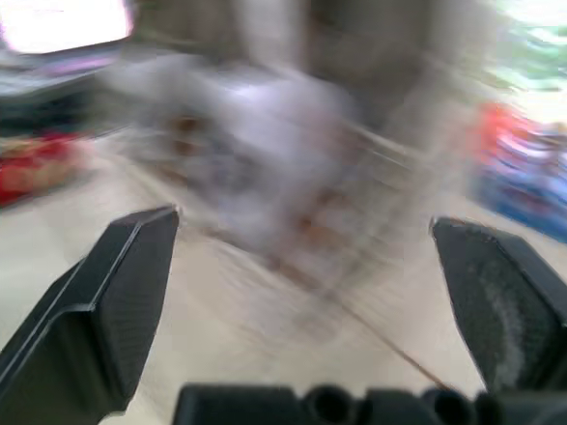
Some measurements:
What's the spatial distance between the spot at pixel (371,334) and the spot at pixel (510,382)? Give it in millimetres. about 229 mm
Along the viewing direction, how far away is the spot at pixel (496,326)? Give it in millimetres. about 73 mm
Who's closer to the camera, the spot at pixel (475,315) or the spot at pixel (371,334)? the spot at pixel (475,315)
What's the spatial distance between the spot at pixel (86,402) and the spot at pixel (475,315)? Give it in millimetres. about 78 mm
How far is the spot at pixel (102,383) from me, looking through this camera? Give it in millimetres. about 66 mm
